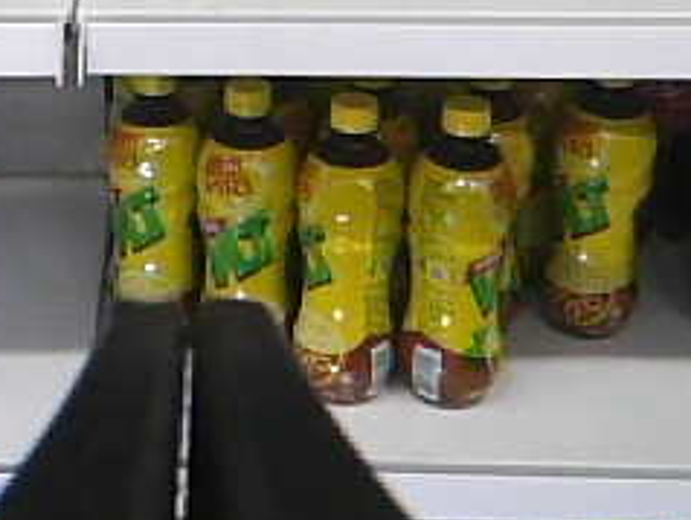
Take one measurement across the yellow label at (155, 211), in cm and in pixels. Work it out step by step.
True size ≈ 5.3 cm
Edge pixels: (115, 212), (193, 211)
Apparent size = √((193 - 115)² + (212 - 211)²) = 78 px
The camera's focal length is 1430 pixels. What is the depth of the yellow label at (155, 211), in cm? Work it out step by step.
Depth = focal length × true size / apparent size = 1430 × 5.3 / 78 = 97.2 cm
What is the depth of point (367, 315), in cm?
91.5
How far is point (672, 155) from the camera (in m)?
1.025
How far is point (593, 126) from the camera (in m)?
0.943
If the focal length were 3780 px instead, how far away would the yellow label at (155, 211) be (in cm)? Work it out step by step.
Depth = focal length × true size / apparent size = 3780 × 5.3 / 78 = 256.8 cm
